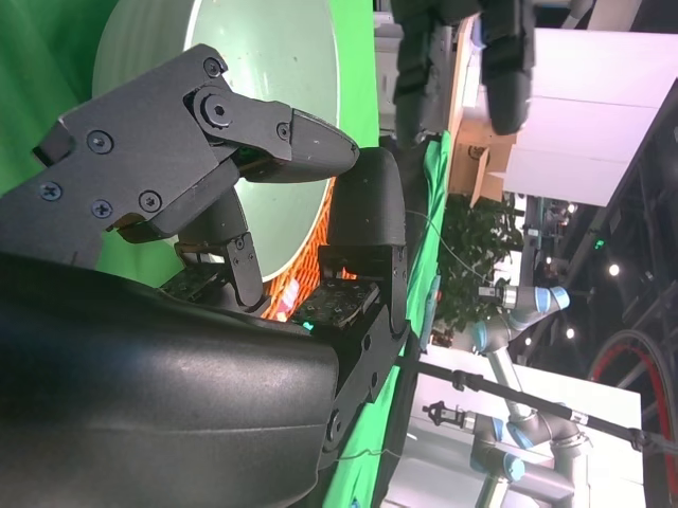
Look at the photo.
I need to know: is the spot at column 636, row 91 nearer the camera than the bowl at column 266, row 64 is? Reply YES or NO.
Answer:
NO.
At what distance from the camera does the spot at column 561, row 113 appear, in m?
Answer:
2.256m.
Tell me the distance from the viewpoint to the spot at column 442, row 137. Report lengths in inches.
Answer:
52.2in.
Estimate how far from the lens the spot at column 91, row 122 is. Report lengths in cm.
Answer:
8.0cm.
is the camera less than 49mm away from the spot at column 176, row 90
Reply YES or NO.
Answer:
NO.
